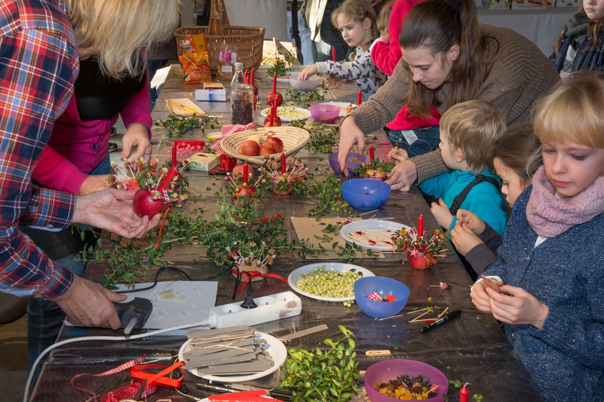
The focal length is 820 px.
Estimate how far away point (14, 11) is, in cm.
149.4
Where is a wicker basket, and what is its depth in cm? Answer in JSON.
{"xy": [283, 133], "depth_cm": 263.0}
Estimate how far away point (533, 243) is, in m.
1.88
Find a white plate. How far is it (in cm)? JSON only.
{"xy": [271, 349], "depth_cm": 168.0}
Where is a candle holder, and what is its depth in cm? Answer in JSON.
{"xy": [420, 247], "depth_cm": 195.2}
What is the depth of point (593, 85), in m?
1.77
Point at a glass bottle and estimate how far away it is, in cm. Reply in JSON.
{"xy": [241, 98], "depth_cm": 275.9}
